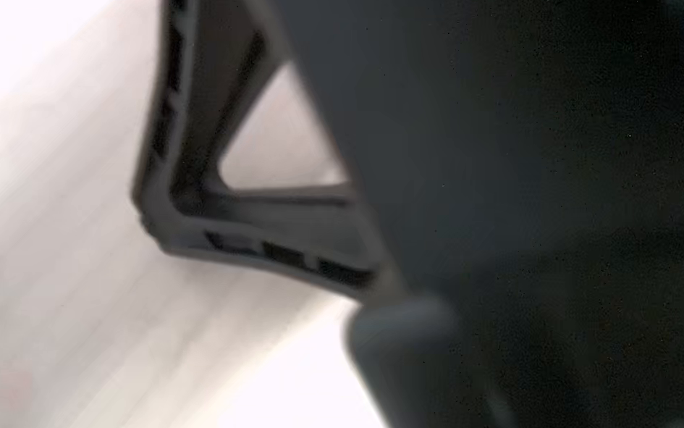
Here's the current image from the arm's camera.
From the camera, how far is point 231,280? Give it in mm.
Maybe 109 mm.
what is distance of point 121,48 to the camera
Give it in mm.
Somewhere near 128 mm.
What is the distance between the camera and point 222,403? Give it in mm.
That's 99 mm.
